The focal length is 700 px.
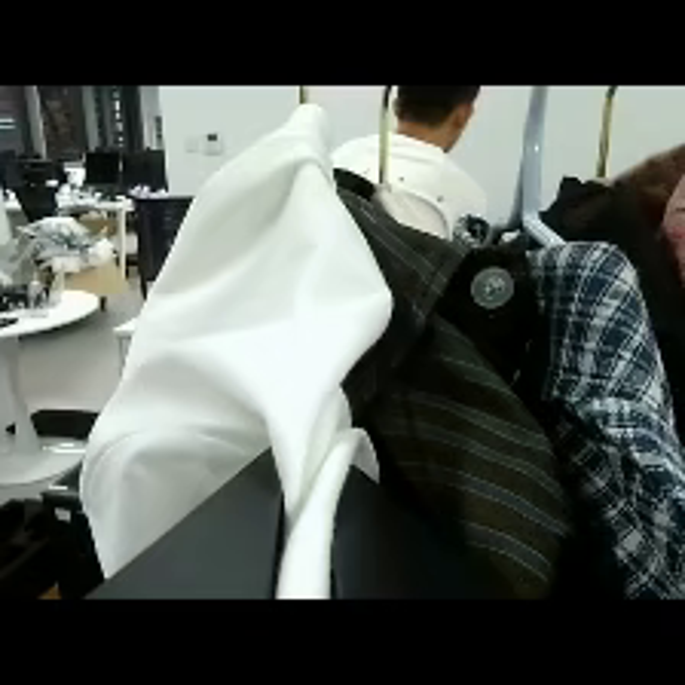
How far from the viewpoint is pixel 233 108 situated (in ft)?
12.997

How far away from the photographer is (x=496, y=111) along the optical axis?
334.3 cm

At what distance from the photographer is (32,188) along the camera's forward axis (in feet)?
16.608
